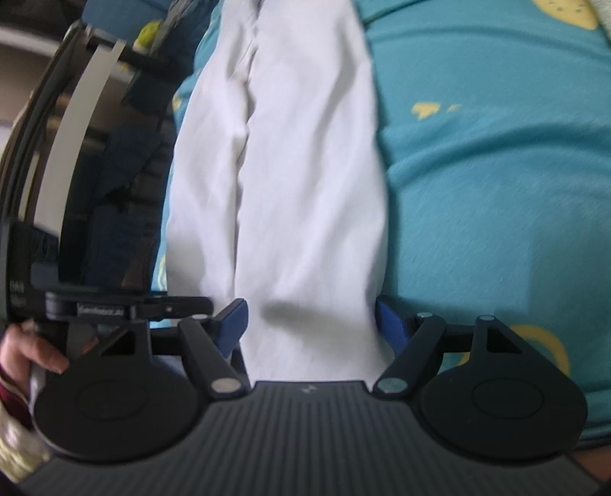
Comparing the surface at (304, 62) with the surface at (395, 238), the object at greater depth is the surface at (304, 62).
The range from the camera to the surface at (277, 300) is 17 cm.
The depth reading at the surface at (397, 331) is 10 cm.
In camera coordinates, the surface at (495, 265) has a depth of 13 cm.
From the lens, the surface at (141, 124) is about 130 cm away.
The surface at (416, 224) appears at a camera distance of 15 cm.
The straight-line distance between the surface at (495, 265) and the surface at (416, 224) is 5 cm.
